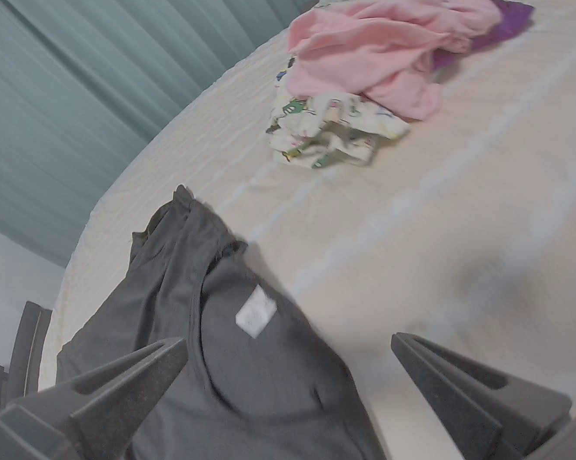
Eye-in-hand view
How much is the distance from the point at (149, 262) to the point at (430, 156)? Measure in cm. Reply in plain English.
The point at (430, 156) lies at a distance from the point at (149, 262) of about 34.4 centimetres.

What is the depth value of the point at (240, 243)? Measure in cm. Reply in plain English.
Measured from the camera, the point at (240, 243) is 19.5 centimetres away.

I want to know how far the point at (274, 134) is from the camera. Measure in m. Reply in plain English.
The distance from the camera to the point at (274, 134) is 0.247 metres.

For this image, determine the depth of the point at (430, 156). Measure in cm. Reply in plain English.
The distance between the lens and the point at (430, 156) is 15.7 centimetres.

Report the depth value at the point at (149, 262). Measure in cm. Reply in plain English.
In camera coordinates, the point at (149, 262) has a depth of 28.0 centimetres.

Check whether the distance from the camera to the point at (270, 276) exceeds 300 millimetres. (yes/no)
No

